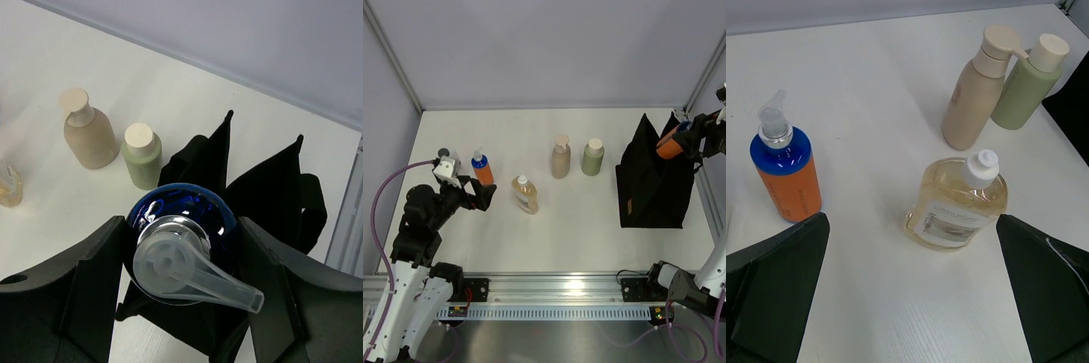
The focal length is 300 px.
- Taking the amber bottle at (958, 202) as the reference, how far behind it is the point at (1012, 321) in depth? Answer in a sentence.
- Relative to the camera, the point at (1012, 321) is deeper than the amber bottle at (958, 202) by 3.3 inches.
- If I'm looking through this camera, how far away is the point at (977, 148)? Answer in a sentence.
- From the lens, the point at (977, 148) is about 19.6 inches away.
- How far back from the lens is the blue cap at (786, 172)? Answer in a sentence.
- The distance between the lens and the blue cap at (786, 172) is 10.9 inches.
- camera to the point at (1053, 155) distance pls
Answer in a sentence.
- The depth of the point at (1053, 155) is 20.4 inches.
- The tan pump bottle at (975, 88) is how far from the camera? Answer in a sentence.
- The tan pump bottle at (975, 88) is at a depth of 15.4 inches.
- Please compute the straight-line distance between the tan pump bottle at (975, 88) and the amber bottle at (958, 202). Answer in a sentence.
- The estimated distance from the amber bottle at (958, 202) to the tan pump bottle at (975, 88) is 7.3 inches.
